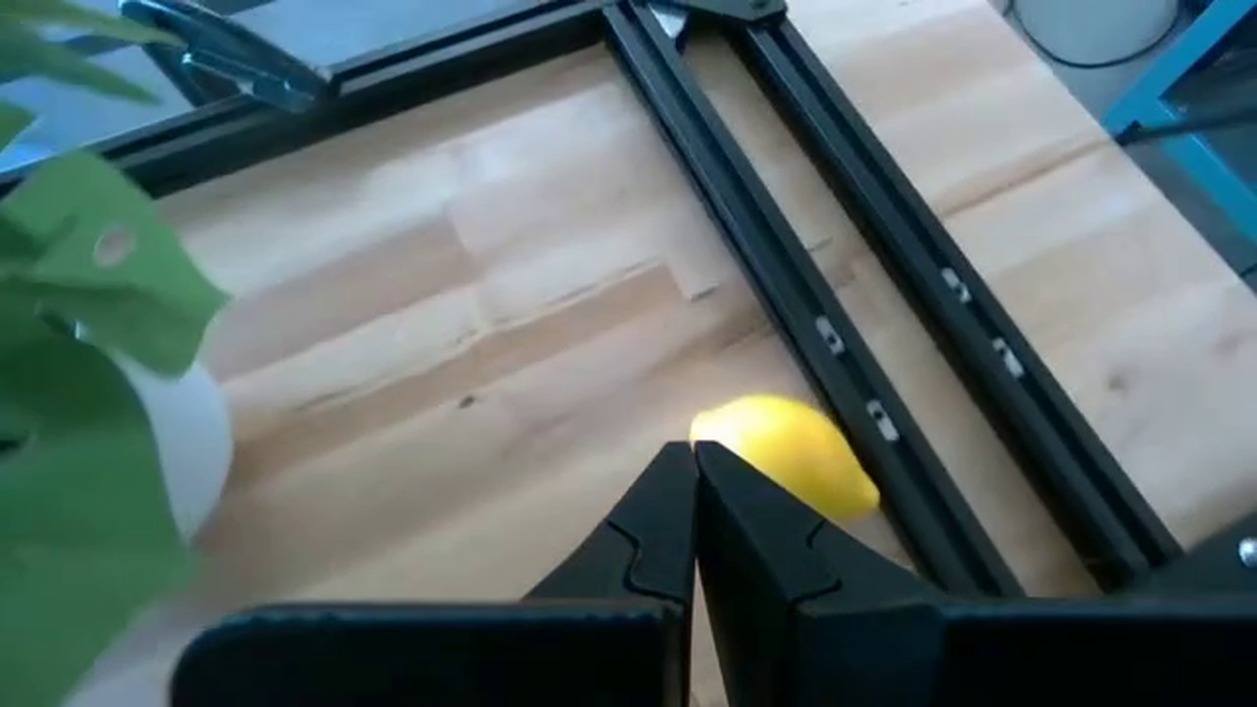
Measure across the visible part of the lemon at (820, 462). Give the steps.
True span ≈ 6.2 cm
Endpoints: (719, 404), (879, 496)
Span in the image = √((879 - 719)² + (496 - 404)²) = 185 px
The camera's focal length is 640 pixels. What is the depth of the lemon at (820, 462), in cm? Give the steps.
Depth = focal length · true span / span in the image = 640 · 6.2 / 185 = 21.4 cm
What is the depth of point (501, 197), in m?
0.28
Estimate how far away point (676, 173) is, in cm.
27.9
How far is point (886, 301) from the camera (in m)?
0.26
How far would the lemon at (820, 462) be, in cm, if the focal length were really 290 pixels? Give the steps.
Depth = focal length · true span / span in the image = 290 · 6.2 / 185 = 9.7 cm
